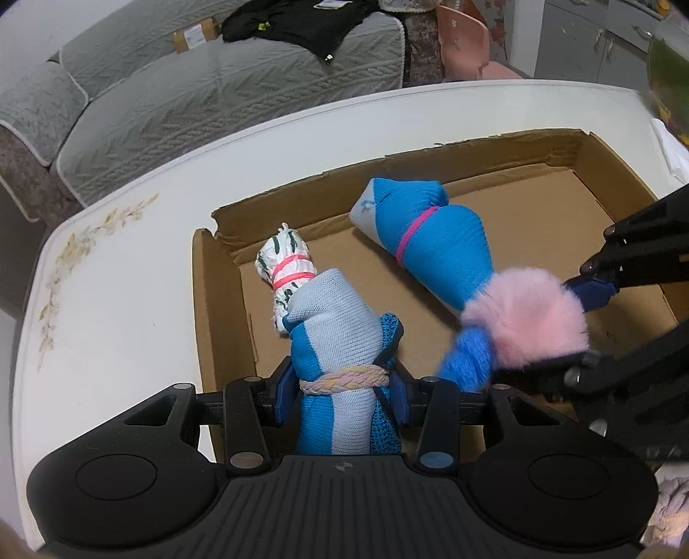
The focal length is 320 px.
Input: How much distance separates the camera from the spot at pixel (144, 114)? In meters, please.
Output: 0.652 m.
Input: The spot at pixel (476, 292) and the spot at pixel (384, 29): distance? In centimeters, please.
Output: 88.5 cm.
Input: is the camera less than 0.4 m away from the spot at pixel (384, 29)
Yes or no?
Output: No.
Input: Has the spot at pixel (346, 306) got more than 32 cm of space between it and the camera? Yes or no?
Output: No.
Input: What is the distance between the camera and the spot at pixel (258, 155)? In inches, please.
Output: 10.7 in.
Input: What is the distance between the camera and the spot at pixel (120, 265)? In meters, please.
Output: 0.231 m.
